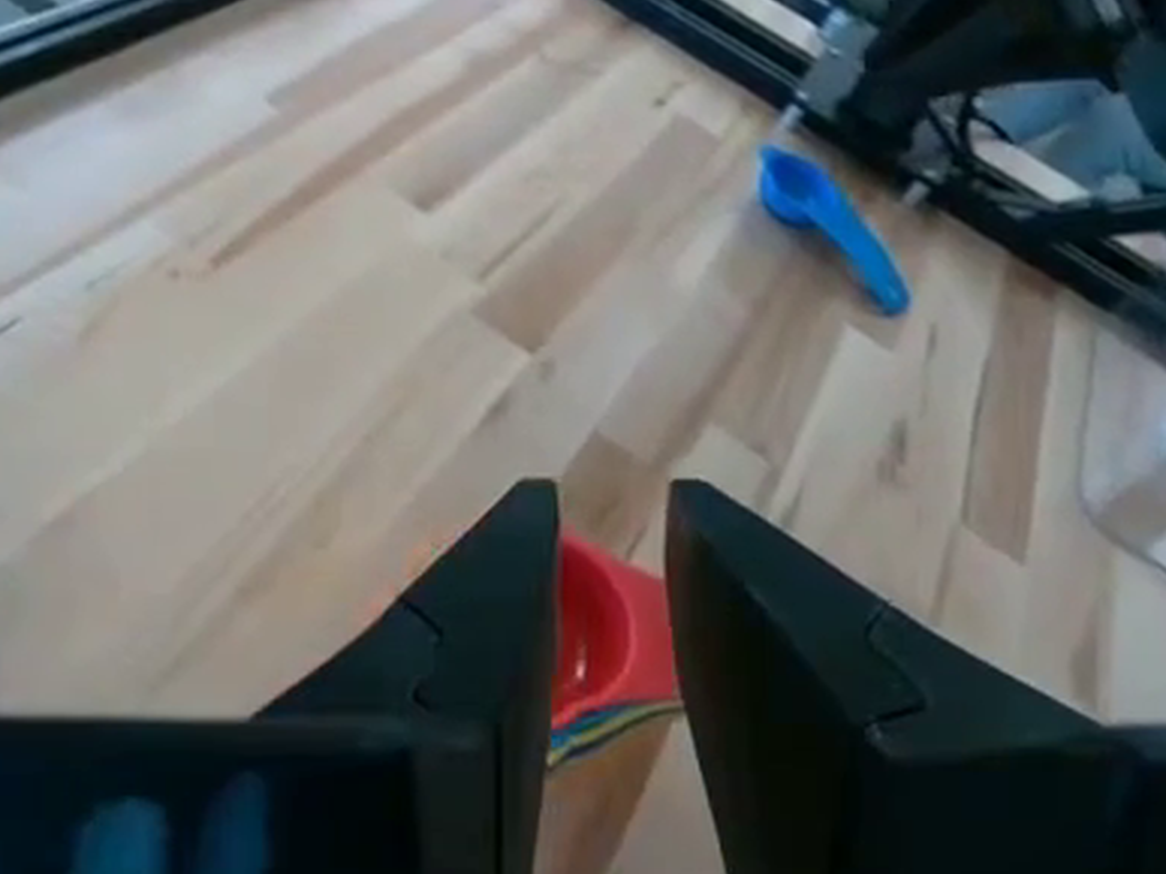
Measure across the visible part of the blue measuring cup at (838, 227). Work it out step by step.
Physical size ≈ 12.3 cm
Endpoints: (759, 159), (905, 285)
Size in pixels = √((905 − 759)² + (285 − 159)²) = 193 px
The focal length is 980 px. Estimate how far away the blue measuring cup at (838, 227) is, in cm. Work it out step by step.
Depth = focal length × physical size ÷ size in pixels = 980 × 12.3 ÷ 193 = 62.5 cm
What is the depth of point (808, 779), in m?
0.07
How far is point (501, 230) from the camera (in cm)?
52.9
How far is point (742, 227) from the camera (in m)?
0.61
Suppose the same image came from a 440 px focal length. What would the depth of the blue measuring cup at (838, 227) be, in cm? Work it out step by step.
Depth = focal length × physical size ÷ size in pixels = 440 × 12.3 ÷ 193 = 28.0 cm
